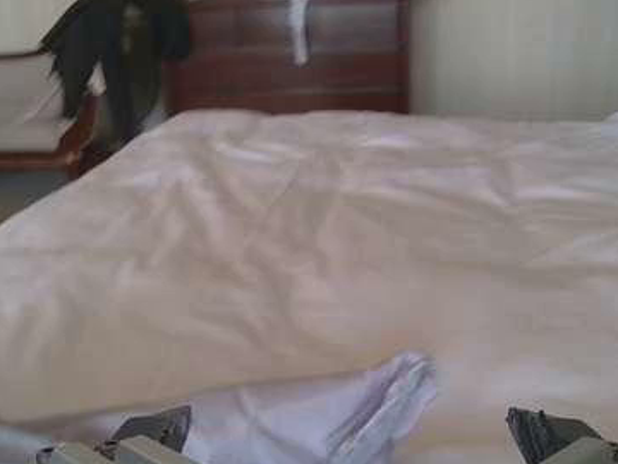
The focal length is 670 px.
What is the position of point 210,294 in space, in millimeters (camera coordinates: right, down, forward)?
(-106, 68, 725)

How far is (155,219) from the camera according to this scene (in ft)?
3.250

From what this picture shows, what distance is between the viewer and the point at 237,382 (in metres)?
0.587

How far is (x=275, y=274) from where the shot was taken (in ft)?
2.554

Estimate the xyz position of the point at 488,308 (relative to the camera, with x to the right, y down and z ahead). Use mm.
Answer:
(182, 78, 679)

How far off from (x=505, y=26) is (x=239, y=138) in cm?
232.1

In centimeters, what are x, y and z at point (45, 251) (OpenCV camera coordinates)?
(-34.2, 2.6, 87.6)

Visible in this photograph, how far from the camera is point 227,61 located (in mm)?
3148

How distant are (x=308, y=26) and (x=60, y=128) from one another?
1208 mm

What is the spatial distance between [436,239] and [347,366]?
12.37 inches

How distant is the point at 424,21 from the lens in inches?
134.38

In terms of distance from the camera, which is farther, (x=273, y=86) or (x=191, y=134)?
(x=273, y=86)

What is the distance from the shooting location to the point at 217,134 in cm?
153.3

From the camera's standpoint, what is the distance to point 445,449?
48.8cm

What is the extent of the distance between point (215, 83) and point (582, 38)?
1.809 m

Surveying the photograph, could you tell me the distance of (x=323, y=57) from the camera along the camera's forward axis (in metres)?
3.067

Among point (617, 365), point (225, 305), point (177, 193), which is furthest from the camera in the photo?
point (177, 193)

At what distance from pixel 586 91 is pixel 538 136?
7.261 ft

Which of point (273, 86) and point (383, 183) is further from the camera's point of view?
point (273, 86)

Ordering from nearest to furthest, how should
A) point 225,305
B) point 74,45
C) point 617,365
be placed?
point 617,365 → point 225,305 → point 74,45

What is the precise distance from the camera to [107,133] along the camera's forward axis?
10.333ft

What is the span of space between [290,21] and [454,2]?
0.893 meters

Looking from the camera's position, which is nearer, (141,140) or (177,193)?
(177,193)
